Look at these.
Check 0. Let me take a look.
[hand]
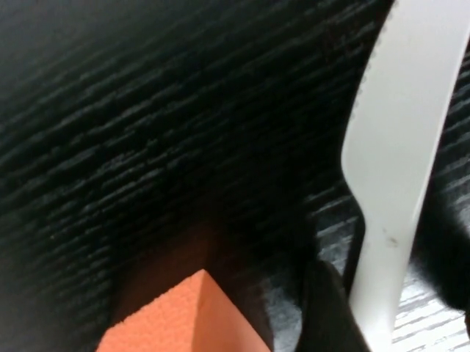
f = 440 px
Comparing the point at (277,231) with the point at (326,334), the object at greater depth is the point at (277,231).
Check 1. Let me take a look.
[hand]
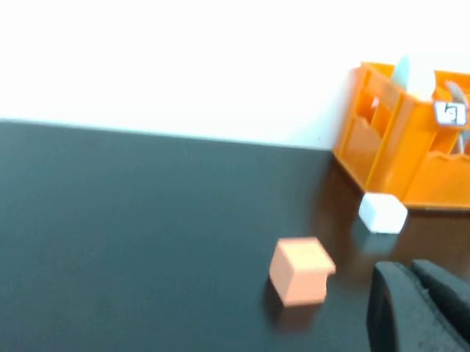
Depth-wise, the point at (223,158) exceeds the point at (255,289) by twenty centimetres.
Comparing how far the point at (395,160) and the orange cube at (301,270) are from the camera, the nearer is the orange cube at (301,270).
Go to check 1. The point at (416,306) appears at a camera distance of nine centimetres.
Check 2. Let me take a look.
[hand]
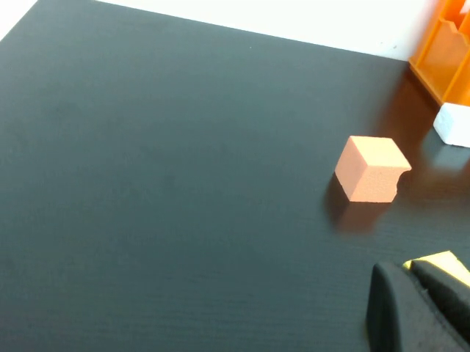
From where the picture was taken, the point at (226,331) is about twenty-four centimetres away.
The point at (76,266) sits twenty-five centimetres from the camera.
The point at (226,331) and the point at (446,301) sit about seventeen centimetres from each other.
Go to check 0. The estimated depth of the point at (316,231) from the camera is eleven centimetres.
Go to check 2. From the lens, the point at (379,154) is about thirty-four centimetres away.
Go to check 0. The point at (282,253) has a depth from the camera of twelve centimetres.
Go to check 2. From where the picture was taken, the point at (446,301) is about nine centimetres away.
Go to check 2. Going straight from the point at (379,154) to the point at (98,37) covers thirty-one centimetres.
